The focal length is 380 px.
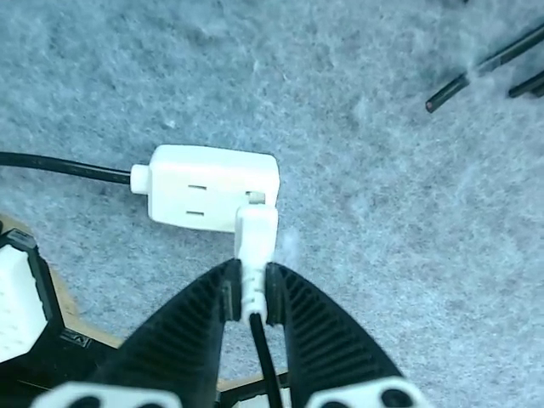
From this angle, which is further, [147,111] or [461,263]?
[461,263]

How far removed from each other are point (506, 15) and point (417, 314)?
0.144m

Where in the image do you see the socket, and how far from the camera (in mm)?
[213,198], 152 mm

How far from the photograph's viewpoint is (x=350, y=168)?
16.5 centimetres

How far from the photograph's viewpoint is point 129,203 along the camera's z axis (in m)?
0.174

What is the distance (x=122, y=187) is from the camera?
17.0 centimetres

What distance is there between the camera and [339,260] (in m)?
0.189

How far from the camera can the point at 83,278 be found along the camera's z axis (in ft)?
0.637

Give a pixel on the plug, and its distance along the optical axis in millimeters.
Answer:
(256,242), 134 millimeters

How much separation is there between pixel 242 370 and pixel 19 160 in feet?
0.527

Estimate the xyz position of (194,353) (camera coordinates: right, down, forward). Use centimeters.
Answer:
(-2.0, 3.4, 8.9)

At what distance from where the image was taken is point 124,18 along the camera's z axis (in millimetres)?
137

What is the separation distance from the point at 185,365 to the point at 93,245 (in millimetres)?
122

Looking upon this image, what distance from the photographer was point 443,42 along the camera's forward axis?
141mm

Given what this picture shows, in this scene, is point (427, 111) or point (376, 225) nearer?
point (427, 111)

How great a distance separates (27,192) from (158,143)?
65 mm

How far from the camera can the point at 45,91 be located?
0.489 feet

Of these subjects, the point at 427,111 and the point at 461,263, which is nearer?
the point at 427,111

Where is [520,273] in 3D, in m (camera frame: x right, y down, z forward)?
(0.119, 0.034, 0.193)
